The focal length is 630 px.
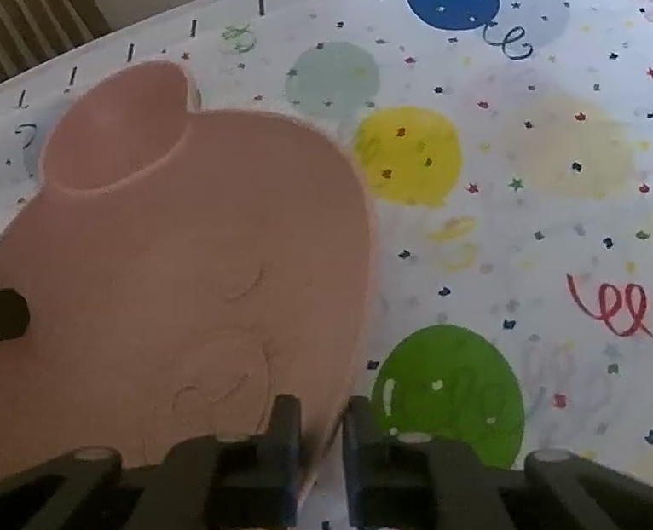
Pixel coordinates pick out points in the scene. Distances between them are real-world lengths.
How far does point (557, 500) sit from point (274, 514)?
43 millimetres

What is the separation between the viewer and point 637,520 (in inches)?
2.80

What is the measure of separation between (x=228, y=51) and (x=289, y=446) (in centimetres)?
23.0

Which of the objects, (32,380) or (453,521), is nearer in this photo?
(453,521)

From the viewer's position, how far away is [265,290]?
188mm

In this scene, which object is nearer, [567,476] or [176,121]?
[567,476]

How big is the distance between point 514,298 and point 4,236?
0.593ft

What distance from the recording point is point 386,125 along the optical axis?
0.782 ft

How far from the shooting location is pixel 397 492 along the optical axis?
0.09 m

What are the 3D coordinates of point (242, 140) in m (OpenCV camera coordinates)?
(-0.027, -0.041, 0.203)

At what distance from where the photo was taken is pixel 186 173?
214 mm

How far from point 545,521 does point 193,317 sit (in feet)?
0.46

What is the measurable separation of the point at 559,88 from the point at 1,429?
23.7 cm

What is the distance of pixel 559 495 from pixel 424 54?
0.697 ft

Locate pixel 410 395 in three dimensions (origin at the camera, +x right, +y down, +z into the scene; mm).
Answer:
(25, 38, 183)

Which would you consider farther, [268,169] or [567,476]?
[268,169]

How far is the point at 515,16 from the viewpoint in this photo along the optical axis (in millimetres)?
250

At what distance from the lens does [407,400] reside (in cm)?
18.2

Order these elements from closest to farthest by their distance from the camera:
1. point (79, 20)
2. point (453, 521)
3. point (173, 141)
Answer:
point (453, 521) → point (173, 141) → point (79, 20)

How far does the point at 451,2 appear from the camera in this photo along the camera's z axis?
26.4 cm

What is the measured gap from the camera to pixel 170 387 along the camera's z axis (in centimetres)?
19.0

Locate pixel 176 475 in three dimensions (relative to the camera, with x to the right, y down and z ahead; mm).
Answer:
(-21, 30, 84)

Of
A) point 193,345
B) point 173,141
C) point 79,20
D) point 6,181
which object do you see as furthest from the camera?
point 79,20
